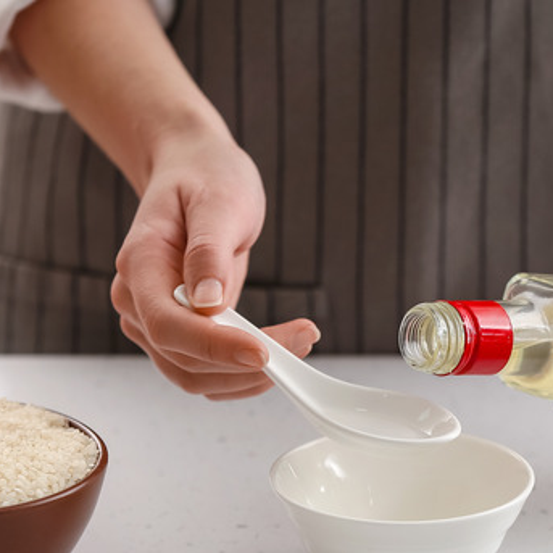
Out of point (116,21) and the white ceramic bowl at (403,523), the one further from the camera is point (116,21).
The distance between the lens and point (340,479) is 80.5 centimetres.
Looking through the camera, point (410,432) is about 78.7 centimetres away.
